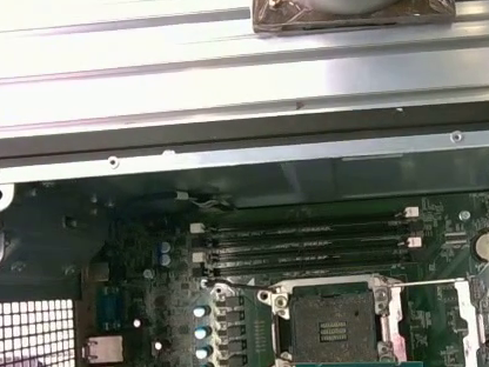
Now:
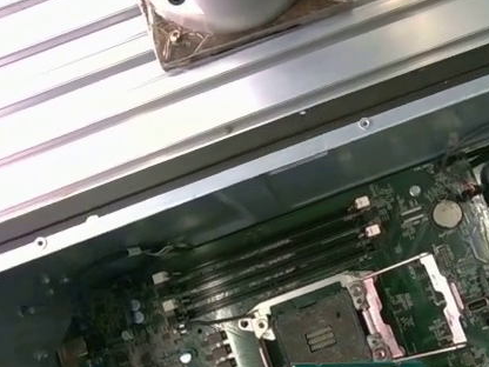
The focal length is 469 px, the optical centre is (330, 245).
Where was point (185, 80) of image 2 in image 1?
[270, 46]
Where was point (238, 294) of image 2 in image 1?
[265, 266]
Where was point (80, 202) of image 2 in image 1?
[159, 135]
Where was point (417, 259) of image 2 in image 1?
[451, 282]
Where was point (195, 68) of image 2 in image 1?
[284, 37]
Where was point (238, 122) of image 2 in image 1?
[311, 101]
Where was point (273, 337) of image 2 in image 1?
[288, 316]
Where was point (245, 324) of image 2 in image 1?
[264, 296]
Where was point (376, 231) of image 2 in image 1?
[418, 243]
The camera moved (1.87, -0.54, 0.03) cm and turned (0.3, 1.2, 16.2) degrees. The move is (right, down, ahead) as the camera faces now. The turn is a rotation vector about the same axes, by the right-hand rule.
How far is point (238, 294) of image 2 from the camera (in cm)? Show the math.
In image 1: (265, 266)
Lens distortion: small
Corrected for the turn = (265, 266) rotated by (-0.3, -1.2, -16.2) degrees = (264, 287)
Parallax in x = 264 - 238 = 26 px
Pixels from centre = 264 - 330 = -66 px
Depth = (focal length × move right - pixels from centre × move ahead) / parallax = (469 × 1.87 - (-66) × 0.03) / 26 = (877.03 - (-1.98)) / 26 = 879.01 / 26 = 33.8 cm
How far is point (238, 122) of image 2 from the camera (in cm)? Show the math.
In image 1: (311, 101)
Lens distortion: small
Corrected for the turn = (311, 101) rotated by (-0.3, -1.2, -16.2) degrees = (262, 116)
Parallax in x = 262 - 238 = 24 px
Pixels from centre = 262 - 330 = -68 px
Depth = (focal length × move right - pixels from centre × move ahead) / parallax = (469 × 1.87 - (-68) × 0.03) / 24 = (877.03 - (-2.04)) / 24 = 879.07 / 24 = 36.6 cm
